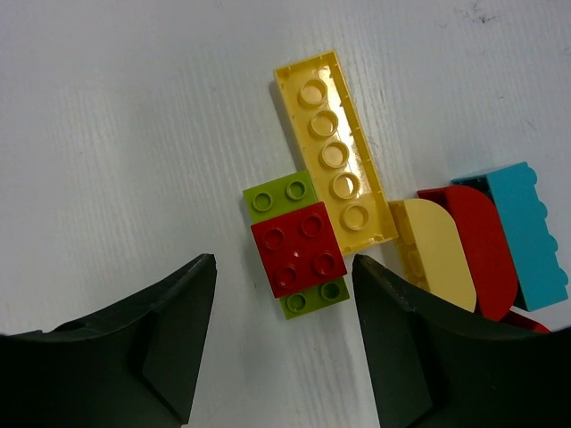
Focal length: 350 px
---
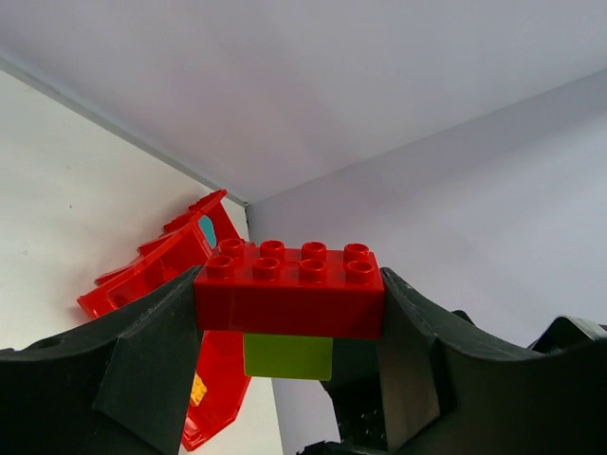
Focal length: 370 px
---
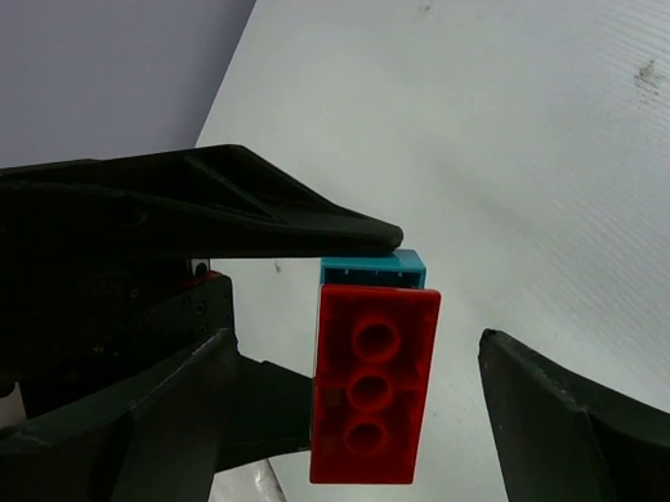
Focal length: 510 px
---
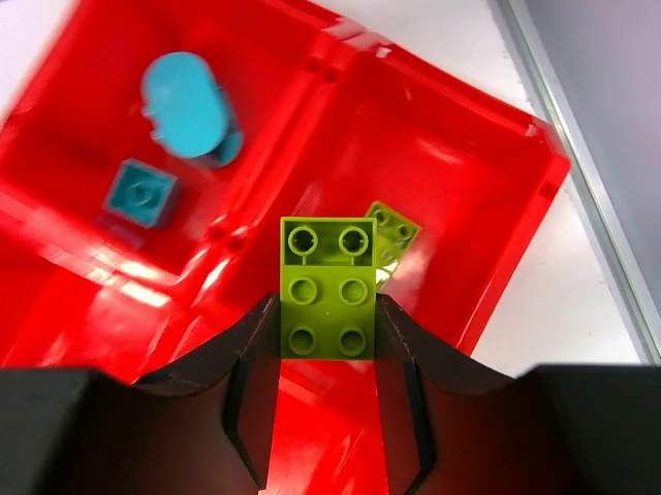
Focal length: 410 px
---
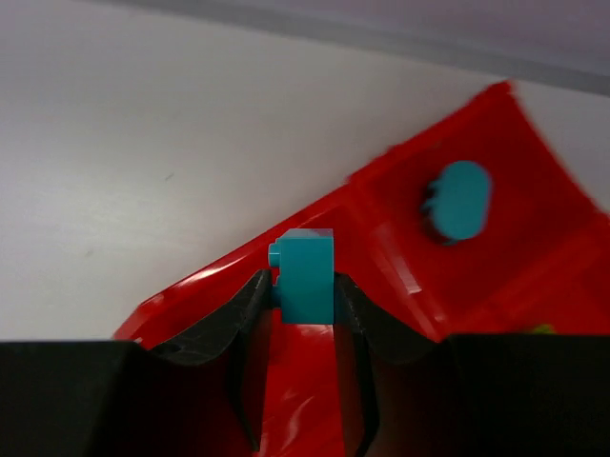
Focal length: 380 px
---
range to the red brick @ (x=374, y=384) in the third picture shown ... 129 millimeters
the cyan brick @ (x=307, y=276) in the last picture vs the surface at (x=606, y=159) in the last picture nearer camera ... The cyan brick @ (x=307, y=276) in the last picture
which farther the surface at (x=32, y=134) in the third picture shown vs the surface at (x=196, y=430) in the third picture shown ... The surface at (x=32, y=134) in the third picture shown
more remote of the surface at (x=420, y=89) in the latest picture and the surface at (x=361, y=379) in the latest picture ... The surface at (x=420, y=89) in the latest picture
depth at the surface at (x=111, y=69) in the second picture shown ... 503 millimeters
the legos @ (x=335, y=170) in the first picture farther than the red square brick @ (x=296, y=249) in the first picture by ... 31 millimeters
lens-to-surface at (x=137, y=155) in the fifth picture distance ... 293 millimeters
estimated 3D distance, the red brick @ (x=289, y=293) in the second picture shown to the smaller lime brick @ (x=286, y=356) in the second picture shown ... 27 millimeters
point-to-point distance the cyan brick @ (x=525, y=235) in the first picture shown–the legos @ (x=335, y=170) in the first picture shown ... 86 millimeters
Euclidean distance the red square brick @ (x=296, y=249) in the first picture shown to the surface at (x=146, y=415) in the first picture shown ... 76 millimeters
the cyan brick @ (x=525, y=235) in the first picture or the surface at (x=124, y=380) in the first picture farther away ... The cyan brick @ (x=525, y=235) in the first picture
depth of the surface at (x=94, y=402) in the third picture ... 92 millimeters
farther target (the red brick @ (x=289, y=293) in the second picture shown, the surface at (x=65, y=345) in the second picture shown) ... The red brick @ (x=289, y=293) in the second picture shown
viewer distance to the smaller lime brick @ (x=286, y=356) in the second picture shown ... 129 millimeters
